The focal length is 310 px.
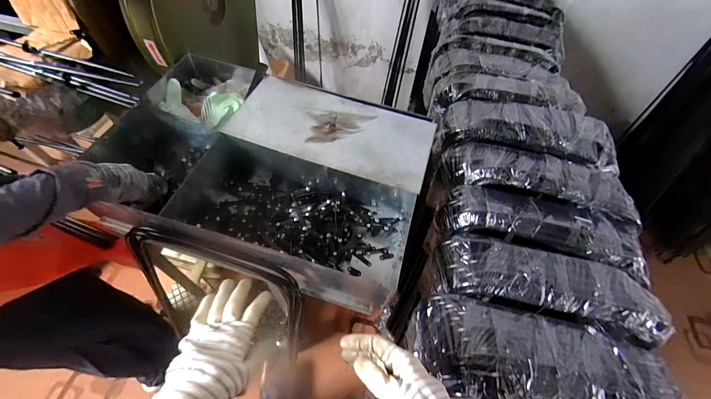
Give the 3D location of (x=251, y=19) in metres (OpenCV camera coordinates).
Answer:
(-0.322, -0.557, 0.951)

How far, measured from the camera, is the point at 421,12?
56.15 inches

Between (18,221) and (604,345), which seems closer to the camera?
(18,221)

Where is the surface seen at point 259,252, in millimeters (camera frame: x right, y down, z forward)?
(-167, 93, 535)

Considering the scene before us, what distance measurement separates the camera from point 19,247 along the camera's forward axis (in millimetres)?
554

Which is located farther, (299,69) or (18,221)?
(299,69)

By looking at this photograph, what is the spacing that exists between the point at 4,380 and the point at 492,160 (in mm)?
1782

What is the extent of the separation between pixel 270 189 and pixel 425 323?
1.354 feet

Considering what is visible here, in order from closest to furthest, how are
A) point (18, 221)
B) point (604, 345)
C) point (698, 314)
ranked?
point (18, 221) → point (604, 345) → point (698, 314)

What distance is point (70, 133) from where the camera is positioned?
2.343ft

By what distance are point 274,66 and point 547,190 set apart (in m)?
1.68

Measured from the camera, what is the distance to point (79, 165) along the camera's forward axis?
461mm

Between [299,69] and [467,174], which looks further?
[299,69]

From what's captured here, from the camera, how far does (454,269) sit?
53.3 cm

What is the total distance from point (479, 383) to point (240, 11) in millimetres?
1049

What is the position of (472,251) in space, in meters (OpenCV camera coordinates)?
(0.202, 0.089, 0.529)

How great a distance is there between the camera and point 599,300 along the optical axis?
479 mm

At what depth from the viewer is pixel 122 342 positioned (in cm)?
90.1

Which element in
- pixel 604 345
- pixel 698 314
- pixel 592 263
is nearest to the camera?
pixel 604 345

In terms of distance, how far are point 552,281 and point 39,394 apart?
5.553 ft

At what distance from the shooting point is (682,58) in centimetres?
133.6

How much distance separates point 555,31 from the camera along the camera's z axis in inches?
38.73

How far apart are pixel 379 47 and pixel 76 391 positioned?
1975mm
